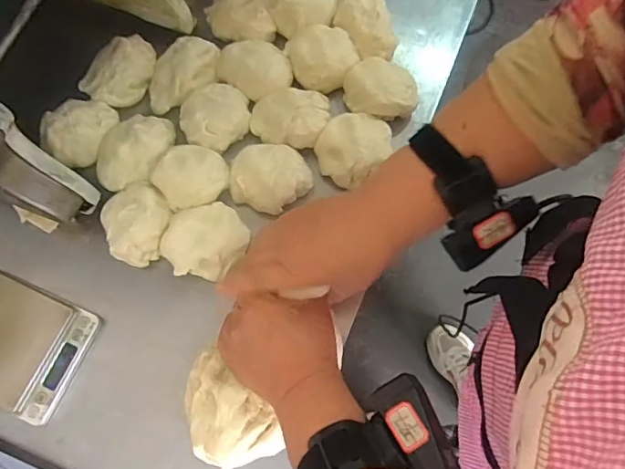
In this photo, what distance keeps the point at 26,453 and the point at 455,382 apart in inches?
36.54

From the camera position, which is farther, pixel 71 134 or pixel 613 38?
pixel 71 134

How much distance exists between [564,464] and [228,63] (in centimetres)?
45.5

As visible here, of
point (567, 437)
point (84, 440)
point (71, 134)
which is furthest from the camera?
point (71, 134)

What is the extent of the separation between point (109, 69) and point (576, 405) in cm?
51.4

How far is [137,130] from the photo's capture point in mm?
504

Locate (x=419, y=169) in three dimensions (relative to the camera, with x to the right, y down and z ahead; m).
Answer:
(0.074, -0.045, 0.354)

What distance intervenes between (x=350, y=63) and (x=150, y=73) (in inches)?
8.41

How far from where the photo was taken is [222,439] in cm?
40.7

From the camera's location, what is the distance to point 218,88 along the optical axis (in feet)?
1.707

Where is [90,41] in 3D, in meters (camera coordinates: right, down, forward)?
(-0.272, -0.236, 0.625)

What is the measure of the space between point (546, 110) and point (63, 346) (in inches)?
17.26

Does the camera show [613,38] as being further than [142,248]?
No

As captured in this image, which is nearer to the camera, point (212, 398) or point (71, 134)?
point (212, 398)

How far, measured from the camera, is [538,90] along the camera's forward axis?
30.8 cm

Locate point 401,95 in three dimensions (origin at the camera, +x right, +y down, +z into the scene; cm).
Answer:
(8.9, -13.9, 50.8)

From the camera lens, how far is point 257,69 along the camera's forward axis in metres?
0.523

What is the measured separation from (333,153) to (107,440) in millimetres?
335

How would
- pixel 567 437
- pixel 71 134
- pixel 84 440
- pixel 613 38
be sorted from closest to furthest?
pixel 567 437, pixel 613 38, pixel 84 440, pixel 71 134

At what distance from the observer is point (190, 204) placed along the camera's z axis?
1.595 feet

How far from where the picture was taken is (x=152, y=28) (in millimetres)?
566

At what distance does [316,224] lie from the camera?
1.244ft

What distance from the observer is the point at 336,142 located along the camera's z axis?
50.3 cm
